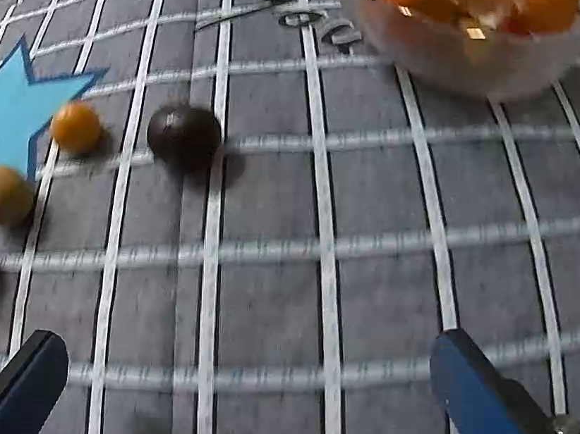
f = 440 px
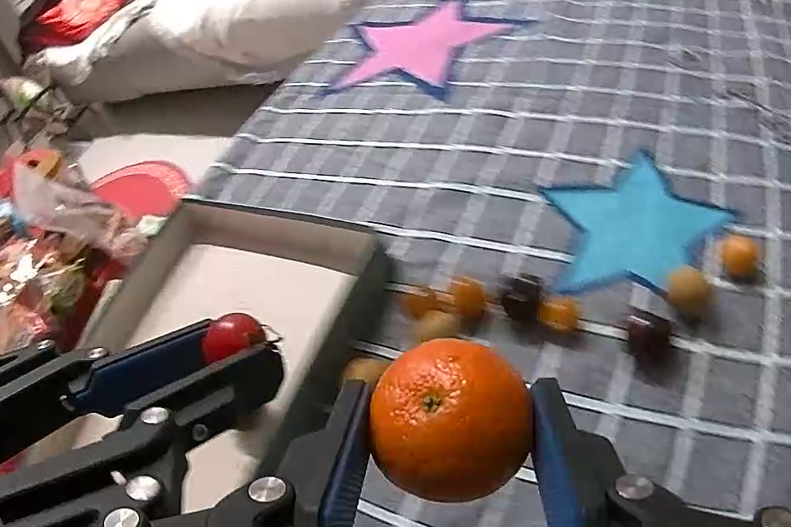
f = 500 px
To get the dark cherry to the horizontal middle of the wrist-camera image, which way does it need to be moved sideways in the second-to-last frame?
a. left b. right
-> b.
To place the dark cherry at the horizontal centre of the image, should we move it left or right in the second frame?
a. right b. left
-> b.
